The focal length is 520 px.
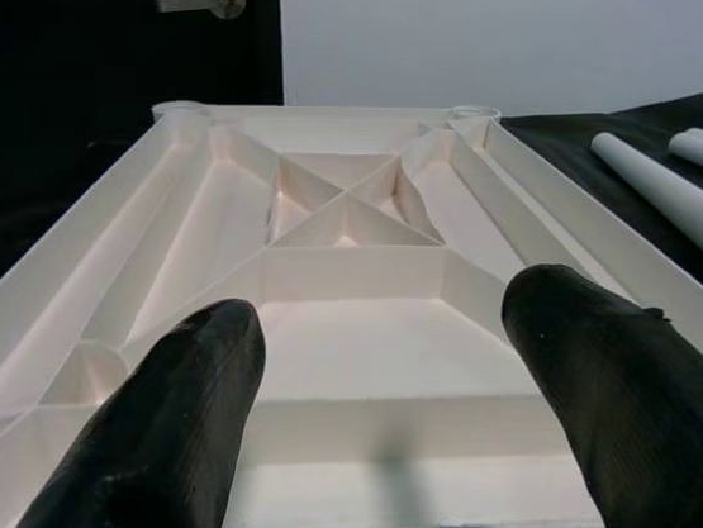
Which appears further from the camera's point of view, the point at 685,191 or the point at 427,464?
the point at 685,191

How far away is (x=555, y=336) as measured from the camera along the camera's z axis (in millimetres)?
87

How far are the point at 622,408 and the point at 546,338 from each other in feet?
0.070

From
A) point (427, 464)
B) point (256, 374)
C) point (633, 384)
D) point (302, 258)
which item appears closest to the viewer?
point (633, 384)

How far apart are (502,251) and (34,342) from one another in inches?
9.27

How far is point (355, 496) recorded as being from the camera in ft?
0.530

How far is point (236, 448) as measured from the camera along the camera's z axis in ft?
0.278

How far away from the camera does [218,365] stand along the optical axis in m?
0.078

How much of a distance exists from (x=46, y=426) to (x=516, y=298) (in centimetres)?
13.5

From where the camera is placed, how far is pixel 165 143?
1.304 feet

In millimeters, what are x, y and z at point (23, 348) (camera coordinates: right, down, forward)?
(-125, 32, 194)

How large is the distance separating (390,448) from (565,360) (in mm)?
99

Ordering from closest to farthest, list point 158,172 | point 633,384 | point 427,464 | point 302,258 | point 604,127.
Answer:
point 633,384 < point 427,464 < point 302,258 < point 158,172 < point 604,127

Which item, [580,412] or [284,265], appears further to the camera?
[284,265]

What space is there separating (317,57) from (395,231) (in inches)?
19.89

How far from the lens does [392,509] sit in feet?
0.518

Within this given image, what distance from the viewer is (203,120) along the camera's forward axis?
0.435 m

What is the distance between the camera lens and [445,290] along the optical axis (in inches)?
9.87

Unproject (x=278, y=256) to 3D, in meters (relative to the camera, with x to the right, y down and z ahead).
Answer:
(-0.034, -0.004, 0.242)

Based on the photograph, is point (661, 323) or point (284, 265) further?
point (284, 265)

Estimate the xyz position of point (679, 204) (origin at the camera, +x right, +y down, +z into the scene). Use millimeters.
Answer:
(254, -46, 398)

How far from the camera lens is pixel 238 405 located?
0.282 feet

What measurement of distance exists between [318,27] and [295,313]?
1.845 ft
